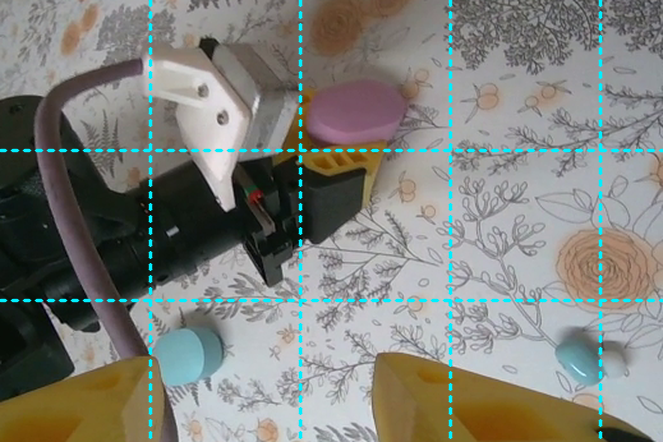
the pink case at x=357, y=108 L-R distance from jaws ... Right 57 millimeters.
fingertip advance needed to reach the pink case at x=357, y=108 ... 217 millimeters.
